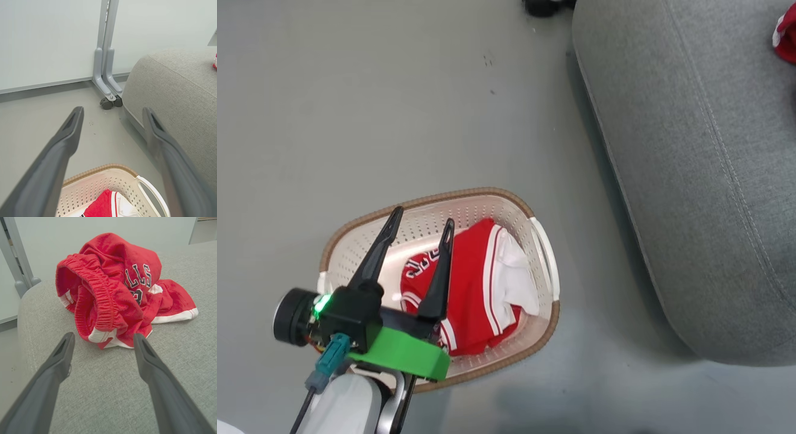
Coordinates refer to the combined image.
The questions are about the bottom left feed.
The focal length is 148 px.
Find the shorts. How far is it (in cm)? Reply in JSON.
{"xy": [113, 286], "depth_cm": 15.4}
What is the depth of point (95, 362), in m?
0.180
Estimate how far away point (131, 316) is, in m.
0.162
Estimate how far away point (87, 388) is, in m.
0.163
